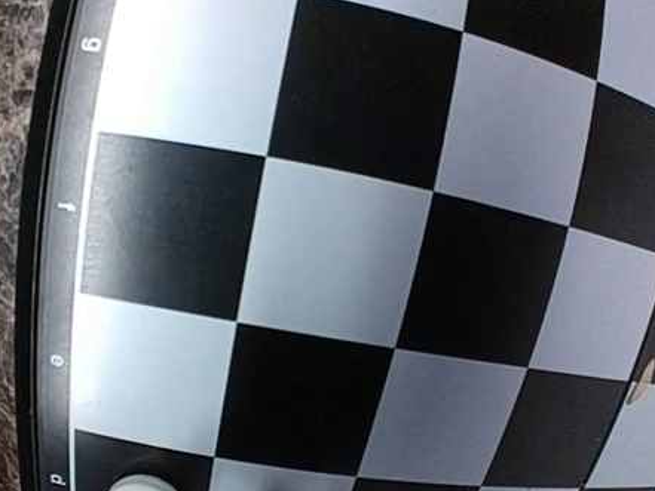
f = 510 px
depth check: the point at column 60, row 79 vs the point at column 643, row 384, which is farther the point at column 643, row 384
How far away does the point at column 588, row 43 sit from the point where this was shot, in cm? 9.2 centimetres
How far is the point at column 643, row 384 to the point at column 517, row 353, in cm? 4.2 centimetres
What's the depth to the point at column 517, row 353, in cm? 10.2 centimetres
